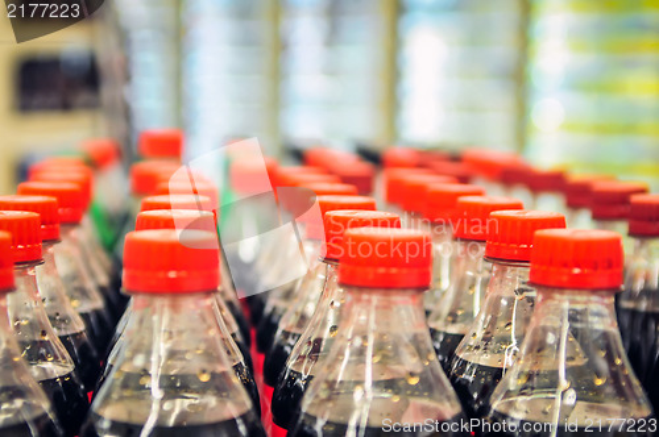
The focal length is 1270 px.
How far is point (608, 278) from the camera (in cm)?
41.2
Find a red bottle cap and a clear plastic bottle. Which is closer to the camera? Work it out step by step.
Red bottle cap: at (170, 261), depth ≈ 40.1 cm
Clear plastic bottle: at (498, 308), depth ≈ 48.1 cm
Depths: 40.1 < 48.1
Closer: red bottle cap
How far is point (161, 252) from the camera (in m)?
0.40
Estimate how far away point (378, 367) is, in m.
0.43
